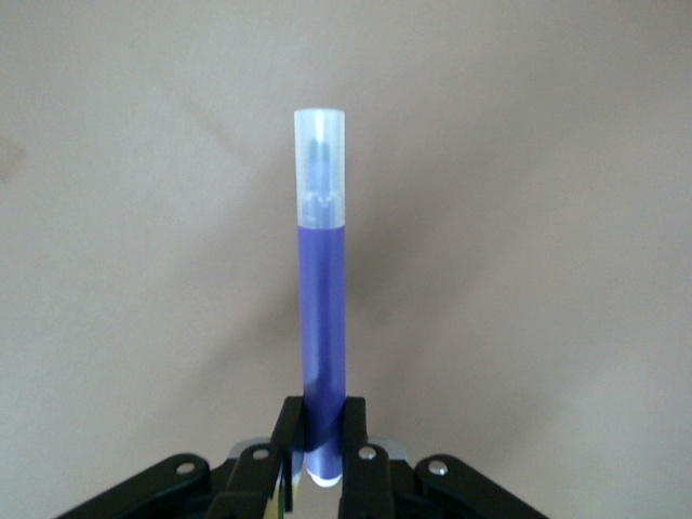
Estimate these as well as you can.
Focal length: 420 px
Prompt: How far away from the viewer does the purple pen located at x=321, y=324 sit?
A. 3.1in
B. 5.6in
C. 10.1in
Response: B

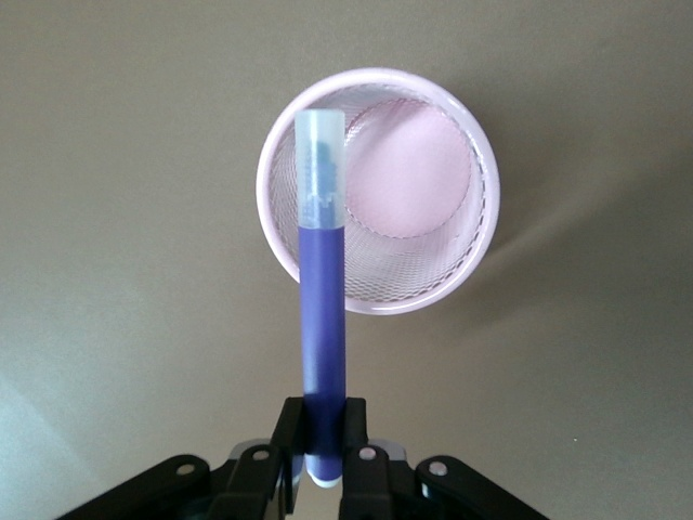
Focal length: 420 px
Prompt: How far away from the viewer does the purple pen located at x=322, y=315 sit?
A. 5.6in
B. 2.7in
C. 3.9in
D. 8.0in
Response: A

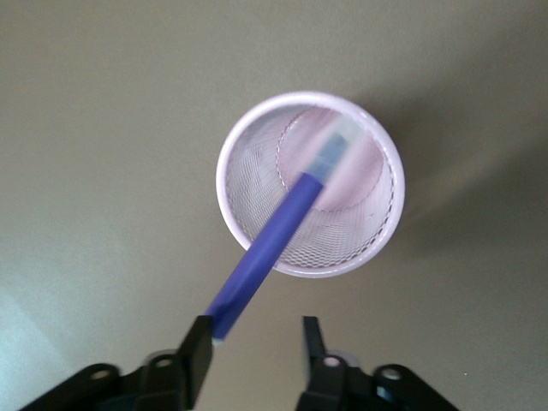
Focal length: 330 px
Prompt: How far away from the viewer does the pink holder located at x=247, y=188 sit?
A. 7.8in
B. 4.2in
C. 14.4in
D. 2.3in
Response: A

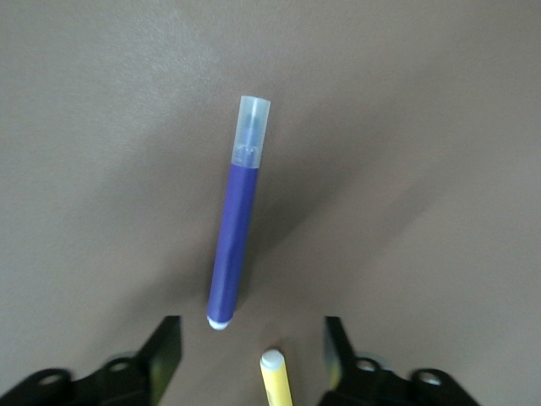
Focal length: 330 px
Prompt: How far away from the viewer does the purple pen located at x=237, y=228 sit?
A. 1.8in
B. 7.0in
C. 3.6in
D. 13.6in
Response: B

